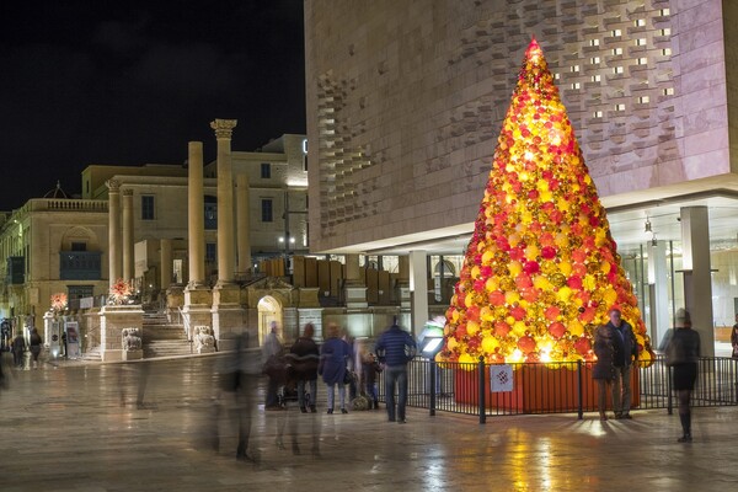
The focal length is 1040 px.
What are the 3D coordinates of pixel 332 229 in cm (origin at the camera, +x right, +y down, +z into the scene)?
(-152, -69, 4366)

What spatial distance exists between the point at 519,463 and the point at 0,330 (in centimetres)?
5264

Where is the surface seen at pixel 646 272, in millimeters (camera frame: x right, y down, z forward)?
(12010, 1145, 45219)

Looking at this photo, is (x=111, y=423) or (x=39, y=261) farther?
(x=39, y=261)

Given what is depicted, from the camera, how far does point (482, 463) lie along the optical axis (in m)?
12.4

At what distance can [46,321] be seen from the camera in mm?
64125

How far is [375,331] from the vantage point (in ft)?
184

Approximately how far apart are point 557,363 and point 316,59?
1166 inches

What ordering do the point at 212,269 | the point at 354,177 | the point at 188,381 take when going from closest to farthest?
the point at 188,381
the point at 354,177
the point at 212,269

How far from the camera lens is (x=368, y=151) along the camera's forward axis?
40438 millimetres

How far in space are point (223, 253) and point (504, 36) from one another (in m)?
24.2

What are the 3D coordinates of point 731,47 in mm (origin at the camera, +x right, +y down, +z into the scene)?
(8477, -4648, 24438)

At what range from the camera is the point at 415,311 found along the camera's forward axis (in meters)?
43.5

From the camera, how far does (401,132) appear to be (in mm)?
37906

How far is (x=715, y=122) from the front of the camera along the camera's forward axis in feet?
80.3

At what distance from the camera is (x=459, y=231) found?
36.5 meters

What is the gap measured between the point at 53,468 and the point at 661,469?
23.3ft

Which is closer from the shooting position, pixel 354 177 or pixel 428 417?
pixel 428 417

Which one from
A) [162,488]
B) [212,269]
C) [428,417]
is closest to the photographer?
[162,488]

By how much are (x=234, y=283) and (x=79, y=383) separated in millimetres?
21729

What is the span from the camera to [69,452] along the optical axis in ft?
46.1

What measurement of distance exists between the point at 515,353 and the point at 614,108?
11540mm

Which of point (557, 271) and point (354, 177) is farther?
point (354, 177)
